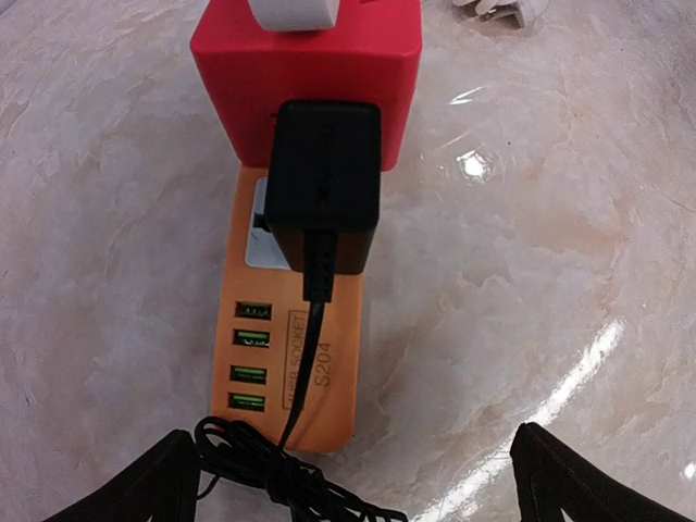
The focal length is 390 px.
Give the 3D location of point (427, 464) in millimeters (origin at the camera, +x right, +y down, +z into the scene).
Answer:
(33, 85, 143)

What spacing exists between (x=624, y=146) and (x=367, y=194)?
0.641ft

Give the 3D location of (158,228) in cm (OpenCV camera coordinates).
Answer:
(-8.9, -1.5, 16.5)

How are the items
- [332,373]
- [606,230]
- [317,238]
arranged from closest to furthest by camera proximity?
[317,238]
[332,373]
[606,230]

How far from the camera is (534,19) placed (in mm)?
185

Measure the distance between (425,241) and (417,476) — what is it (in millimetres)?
101

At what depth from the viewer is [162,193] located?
169 mm

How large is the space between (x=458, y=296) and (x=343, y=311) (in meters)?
0.059

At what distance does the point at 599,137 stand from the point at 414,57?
0.542 ft

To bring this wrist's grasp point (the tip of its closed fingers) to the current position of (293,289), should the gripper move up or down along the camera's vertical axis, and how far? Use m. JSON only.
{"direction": "up", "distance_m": 0.041}

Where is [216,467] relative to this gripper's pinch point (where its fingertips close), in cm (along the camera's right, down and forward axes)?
(-4.3, 1.4, 1.0)

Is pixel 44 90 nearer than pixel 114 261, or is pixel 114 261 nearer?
pixel 114 261

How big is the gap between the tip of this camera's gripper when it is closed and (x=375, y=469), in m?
0.061

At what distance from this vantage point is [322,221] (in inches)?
3.29

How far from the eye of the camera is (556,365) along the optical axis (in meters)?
0.153

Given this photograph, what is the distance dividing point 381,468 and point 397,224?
104 millimetres

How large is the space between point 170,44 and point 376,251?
0.179 meters

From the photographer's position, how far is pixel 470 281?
16.2 cm

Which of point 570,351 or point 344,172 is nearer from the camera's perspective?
point 344,172

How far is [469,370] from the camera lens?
153 mm

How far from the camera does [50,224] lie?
0.165 meters

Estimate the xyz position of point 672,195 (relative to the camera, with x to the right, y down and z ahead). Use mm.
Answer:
(199, -41, 176)

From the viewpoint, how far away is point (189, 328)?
0.155 m

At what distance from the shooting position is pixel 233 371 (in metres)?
0.123

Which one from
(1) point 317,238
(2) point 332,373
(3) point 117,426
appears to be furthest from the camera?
(3) point 117,426

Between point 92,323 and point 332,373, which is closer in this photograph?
point 332,373

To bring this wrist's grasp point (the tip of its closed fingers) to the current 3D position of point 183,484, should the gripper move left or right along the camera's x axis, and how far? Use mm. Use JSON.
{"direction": "left", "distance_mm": 46}
